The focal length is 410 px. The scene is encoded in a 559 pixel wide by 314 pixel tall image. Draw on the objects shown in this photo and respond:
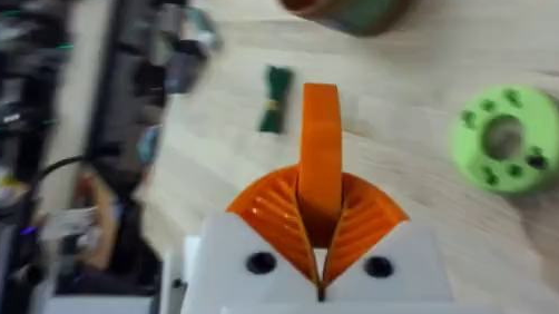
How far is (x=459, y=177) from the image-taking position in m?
0.359

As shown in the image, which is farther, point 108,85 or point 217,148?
point 108,85

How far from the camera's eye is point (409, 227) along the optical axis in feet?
0.430

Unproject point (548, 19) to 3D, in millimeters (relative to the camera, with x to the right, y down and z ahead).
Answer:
(220, -113, 317)

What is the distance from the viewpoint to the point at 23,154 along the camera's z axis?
3440 millimetres

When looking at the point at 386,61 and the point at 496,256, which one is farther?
the point at 386,61

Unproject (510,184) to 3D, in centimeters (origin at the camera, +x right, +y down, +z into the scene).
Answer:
(17.8, 2.1, 30.3)

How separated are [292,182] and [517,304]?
0.825 feet

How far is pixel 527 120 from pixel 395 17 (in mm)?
199

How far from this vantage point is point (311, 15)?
0.420m

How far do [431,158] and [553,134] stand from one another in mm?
116

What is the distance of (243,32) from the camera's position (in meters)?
0.715

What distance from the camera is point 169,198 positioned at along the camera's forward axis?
0.853 m

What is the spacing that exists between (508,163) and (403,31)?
0.642 feet

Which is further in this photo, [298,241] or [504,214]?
[504,214]

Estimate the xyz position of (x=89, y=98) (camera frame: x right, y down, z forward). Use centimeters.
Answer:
(-89.3, -27.8, 199.7)

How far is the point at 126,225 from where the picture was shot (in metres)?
1.345

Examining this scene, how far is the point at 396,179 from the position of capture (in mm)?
413

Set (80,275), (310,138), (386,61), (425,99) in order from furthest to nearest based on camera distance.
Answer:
(80,275) > (386,61) > (425,99) > (310,138)

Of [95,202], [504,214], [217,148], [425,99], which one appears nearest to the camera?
[504,214]

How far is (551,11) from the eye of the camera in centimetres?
31.6

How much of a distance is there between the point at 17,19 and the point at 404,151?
3.798 meters
